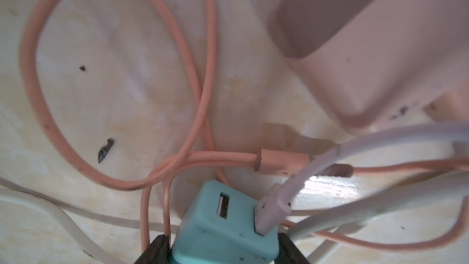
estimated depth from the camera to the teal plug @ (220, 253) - 0.075 meters
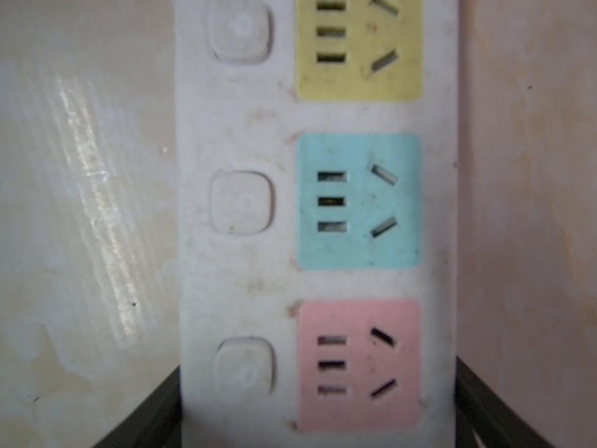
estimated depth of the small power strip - 0.068 meters
